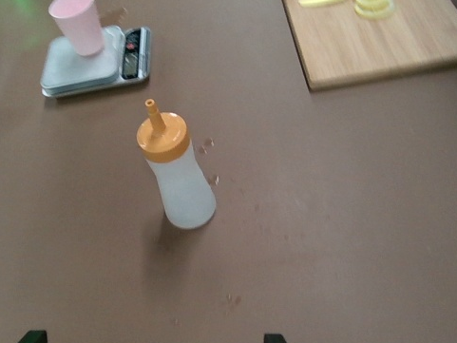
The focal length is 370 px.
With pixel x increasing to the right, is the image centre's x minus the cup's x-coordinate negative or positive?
positive
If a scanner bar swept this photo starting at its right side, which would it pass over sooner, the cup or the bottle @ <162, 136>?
the bottle
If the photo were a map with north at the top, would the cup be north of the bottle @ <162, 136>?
yes
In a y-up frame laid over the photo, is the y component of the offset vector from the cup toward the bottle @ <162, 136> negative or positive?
negative
